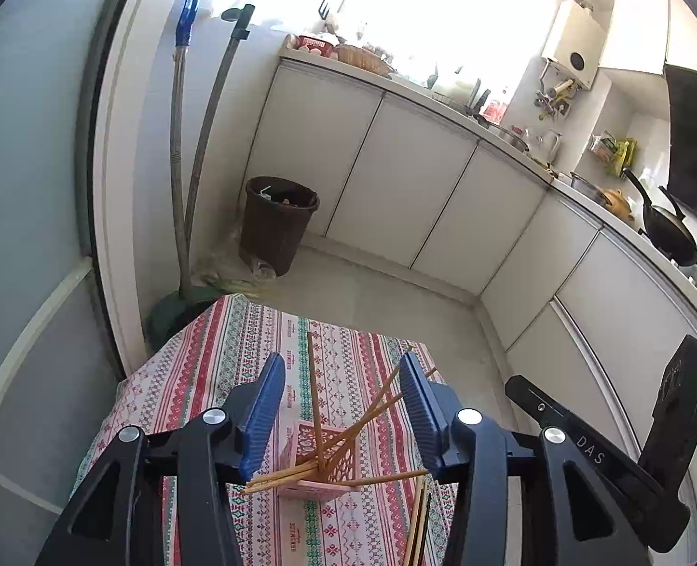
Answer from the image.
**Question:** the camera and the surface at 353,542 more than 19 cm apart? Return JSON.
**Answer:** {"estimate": true}

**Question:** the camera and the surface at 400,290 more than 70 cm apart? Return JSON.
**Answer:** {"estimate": true}

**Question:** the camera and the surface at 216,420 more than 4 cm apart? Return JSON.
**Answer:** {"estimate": true}

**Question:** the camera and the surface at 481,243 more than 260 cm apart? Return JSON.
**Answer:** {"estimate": false}

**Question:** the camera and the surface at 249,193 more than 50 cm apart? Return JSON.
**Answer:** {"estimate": true}

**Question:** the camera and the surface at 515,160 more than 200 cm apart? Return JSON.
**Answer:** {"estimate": false}

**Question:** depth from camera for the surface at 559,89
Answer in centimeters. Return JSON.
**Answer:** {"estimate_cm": 110.5}

